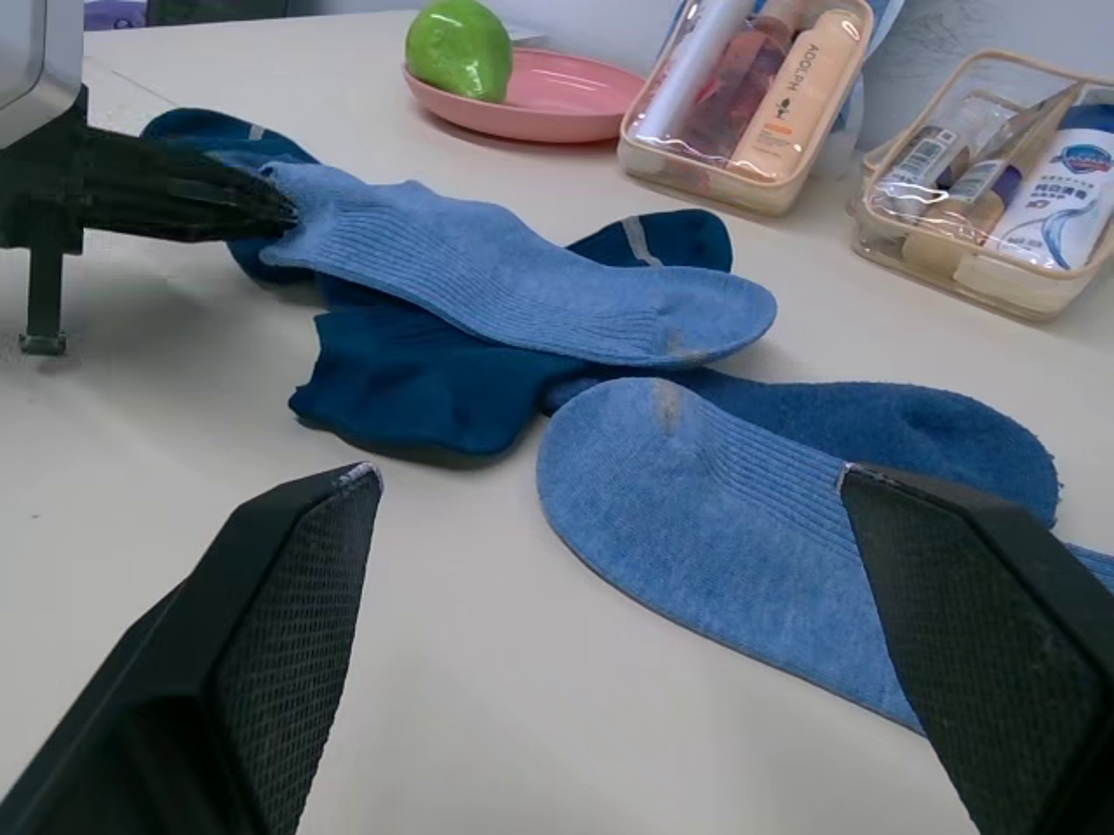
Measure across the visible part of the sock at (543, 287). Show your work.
Actual span: about 18.2 cm
Edge pixels: (302, 217), (741, 345)
Span in pixels = sqrt((741 - 302)^2 + (345 - 217)^2) = 457 px
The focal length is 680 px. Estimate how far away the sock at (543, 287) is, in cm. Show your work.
Distance from the camera = focal length * actual span / span in pixels = 680 * 18.2 / 457 = 27.1 cm
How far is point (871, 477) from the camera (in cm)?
9.5
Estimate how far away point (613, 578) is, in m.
0.186
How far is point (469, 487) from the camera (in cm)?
20.6
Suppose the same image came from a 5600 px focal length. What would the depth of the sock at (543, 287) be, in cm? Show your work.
Distance from the camera = focal length * actual span / span in pixels = 5600 * 18.2 / 457 = 223.0 cm
